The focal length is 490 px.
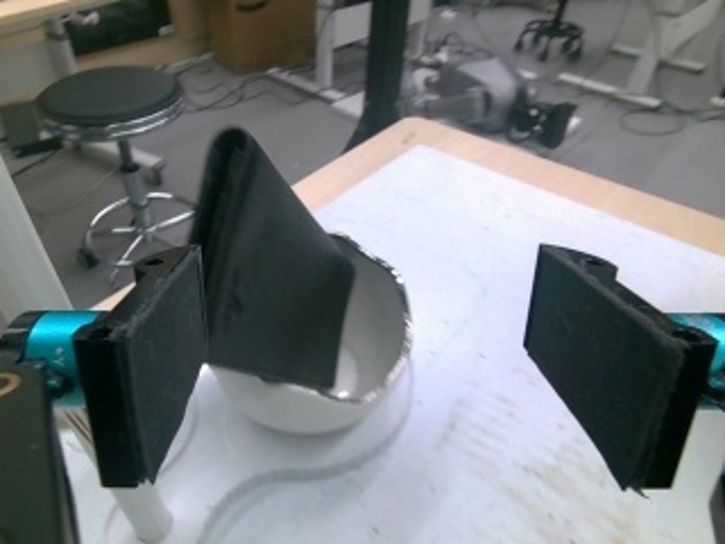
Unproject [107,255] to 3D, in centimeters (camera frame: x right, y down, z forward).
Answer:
(-75.2, -5.0, 139.3)

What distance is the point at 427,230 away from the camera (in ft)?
1.762

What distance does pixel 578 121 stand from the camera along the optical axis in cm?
226.3

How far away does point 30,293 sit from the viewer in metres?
0.147

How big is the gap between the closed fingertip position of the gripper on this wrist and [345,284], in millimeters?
237

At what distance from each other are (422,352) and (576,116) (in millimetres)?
2221

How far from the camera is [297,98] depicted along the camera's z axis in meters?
2.327

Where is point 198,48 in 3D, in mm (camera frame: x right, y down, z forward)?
(-870, -1181, 2531)

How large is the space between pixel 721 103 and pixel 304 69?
79.79 inches

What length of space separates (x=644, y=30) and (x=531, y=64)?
29.98 inches

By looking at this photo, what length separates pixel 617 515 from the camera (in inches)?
12.71

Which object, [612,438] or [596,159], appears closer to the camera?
[612,438]

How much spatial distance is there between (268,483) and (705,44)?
136.94 inches

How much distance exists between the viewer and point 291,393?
0.877 ft

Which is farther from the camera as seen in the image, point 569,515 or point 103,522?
point 569,515

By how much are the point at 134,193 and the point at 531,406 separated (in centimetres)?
120.3

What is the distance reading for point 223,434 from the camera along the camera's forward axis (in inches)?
12.71

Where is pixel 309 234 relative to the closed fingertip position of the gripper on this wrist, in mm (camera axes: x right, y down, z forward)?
(-31, -29, 165)

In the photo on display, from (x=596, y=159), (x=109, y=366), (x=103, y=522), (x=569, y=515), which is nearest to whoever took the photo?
(x=109, y=366)

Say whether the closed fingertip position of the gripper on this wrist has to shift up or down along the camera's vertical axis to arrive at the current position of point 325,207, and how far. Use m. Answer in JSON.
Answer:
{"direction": "up", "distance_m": 0.081}

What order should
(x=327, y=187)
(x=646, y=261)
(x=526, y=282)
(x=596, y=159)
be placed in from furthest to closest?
(x=596, y=159) → (x=327, y=187) → (x=646, y=261) → (x=526, y=282)

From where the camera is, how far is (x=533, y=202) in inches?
23.21

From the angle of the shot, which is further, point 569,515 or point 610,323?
point 569,515

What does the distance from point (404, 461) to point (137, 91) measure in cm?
105.6

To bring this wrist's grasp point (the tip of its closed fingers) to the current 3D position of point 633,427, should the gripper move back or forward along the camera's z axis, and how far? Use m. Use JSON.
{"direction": "back", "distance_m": 0.037}

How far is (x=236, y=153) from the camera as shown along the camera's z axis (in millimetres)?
197

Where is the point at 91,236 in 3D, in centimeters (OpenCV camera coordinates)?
(-78.4, -10.2, 136.3)
